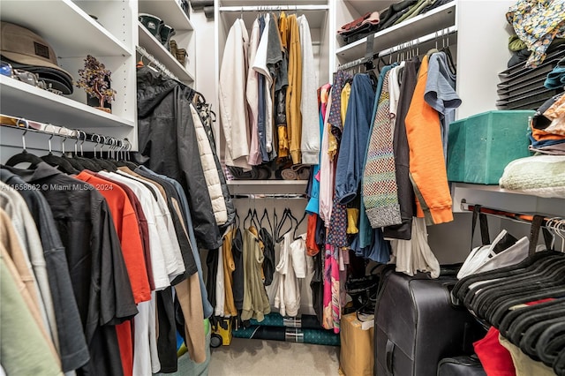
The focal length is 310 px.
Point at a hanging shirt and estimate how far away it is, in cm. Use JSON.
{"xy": [403, 153], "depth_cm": 136.4}
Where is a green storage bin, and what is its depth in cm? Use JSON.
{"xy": [486, 145], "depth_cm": 120.9}
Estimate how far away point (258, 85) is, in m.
1.778
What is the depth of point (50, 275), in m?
0.799
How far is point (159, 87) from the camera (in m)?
1.487
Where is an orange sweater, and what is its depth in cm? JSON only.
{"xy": [426, 155], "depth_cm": 129.2}
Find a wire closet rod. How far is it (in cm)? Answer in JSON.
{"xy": [401, 47], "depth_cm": 161.1}
